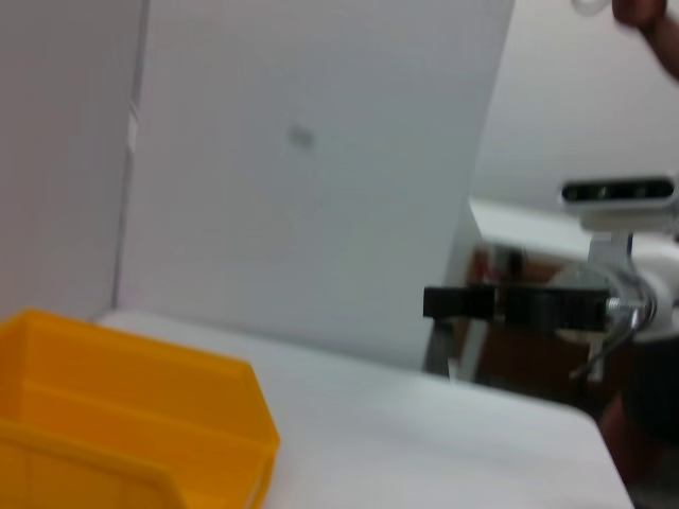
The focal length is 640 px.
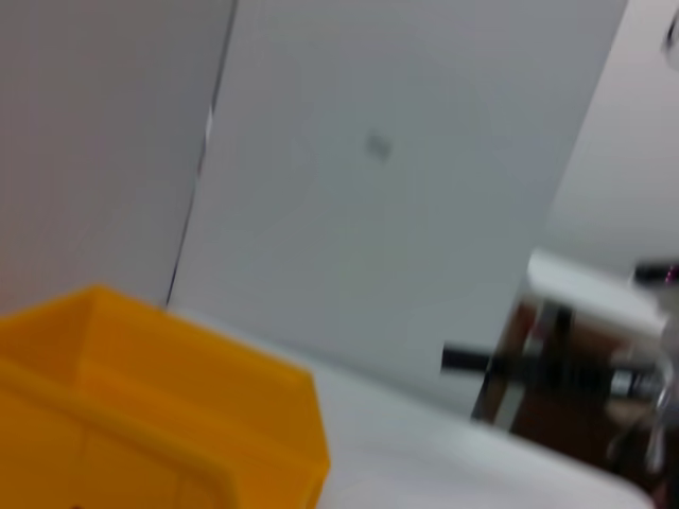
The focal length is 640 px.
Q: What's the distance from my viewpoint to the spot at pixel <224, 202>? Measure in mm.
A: 770 millimeters
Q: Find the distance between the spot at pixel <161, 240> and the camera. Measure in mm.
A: 757 millimeters
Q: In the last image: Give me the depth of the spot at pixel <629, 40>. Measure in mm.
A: 2219 millimeters
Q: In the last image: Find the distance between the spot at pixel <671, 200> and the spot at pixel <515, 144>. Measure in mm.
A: 1921 millimeters
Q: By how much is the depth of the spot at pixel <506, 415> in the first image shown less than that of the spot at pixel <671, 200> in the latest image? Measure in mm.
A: 1612 millimeters
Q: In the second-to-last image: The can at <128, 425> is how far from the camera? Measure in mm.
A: 507 millimeters
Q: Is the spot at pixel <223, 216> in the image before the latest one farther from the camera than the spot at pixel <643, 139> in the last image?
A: no
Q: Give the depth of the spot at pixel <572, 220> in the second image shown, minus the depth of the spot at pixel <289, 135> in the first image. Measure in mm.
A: 1674 millimeters
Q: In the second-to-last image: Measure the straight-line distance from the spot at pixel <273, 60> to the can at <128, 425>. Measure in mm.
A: 414 millimeters
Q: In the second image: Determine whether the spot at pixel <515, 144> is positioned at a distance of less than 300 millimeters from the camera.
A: no
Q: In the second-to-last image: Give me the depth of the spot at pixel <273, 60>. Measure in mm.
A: 712 millimeters
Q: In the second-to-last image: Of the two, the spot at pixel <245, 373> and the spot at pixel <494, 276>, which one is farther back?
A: the spot at pixel <494, 276>
